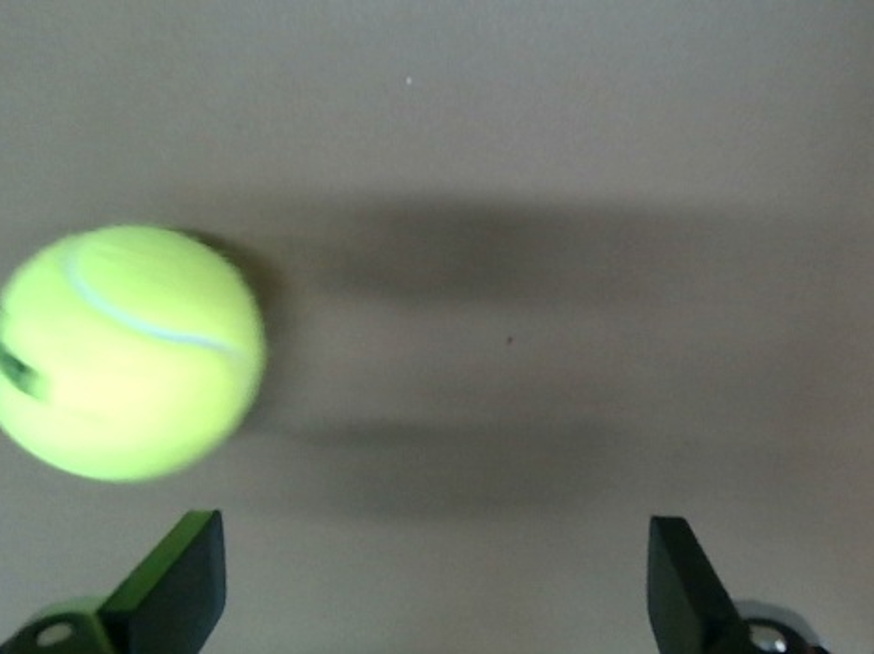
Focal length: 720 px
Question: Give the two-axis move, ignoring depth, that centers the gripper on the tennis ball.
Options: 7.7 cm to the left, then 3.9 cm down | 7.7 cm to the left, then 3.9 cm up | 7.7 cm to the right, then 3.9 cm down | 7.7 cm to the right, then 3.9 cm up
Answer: 7.7 cm to the left, then 3.9 cm up

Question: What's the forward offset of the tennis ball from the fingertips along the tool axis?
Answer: 1.4 cm

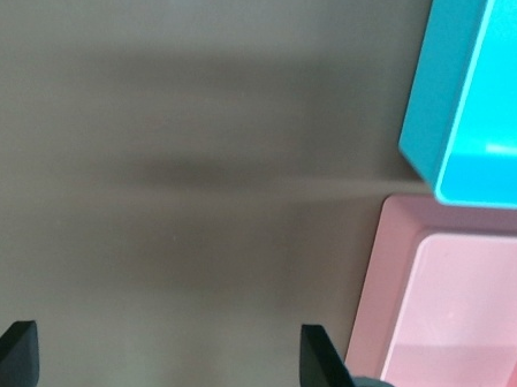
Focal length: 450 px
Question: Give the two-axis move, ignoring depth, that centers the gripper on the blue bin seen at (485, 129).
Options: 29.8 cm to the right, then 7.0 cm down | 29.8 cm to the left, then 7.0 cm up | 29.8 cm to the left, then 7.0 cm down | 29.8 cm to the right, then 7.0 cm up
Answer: 29.8 cm to the right, then 7.0 cm up

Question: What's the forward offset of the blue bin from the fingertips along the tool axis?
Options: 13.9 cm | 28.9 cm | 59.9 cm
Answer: 28.9 cm

